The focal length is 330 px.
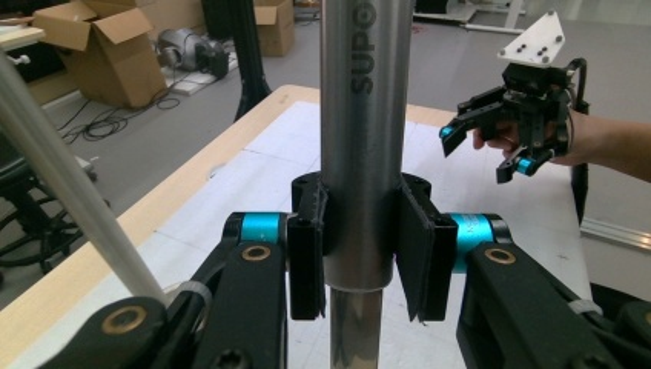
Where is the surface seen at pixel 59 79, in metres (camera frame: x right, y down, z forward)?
(-1.722, -0.679, 2.133)

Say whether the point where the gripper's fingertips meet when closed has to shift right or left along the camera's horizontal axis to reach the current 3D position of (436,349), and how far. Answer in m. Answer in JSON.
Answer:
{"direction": "right", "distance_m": 0.095}

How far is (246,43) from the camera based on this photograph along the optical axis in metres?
1.354

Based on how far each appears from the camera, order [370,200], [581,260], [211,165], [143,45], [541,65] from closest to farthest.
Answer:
[370,200]
[541,65]
[581,260]
[211,165]
[143,45]

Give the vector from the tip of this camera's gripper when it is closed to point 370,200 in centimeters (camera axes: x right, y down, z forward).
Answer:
(0.2, -0.3, -2.7)

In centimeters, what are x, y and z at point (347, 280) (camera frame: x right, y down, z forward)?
(0.6, 2.6, 9.1)

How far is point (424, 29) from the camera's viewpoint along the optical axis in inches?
120.26

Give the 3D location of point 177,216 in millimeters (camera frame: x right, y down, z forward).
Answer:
(-203, 43, 455)

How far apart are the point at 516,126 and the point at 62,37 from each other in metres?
2.209

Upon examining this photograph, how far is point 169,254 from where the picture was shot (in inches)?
15.97

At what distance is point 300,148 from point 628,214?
1454mm

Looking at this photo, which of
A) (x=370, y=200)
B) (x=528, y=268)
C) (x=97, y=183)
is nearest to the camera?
(x=528, y=268)

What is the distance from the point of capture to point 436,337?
322mm

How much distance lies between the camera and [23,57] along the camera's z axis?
140.3 cm

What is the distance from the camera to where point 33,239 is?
3.761 feet

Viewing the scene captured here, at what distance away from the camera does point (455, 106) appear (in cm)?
196.3

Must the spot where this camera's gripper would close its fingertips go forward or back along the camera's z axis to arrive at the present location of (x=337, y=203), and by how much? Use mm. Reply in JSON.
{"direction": "back", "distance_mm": 26}

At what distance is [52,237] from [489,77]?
8.180 ft

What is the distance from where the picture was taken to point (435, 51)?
2650mm

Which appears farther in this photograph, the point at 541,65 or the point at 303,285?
the point at 541,65

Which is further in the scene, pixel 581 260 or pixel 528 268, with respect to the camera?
pixel 581 260

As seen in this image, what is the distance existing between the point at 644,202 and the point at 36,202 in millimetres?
2261

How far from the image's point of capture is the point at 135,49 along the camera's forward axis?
6.239 feet

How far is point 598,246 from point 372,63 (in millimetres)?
1511

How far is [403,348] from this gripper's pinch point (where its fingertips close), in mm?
258

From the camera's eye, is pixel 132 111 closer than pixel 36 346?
No
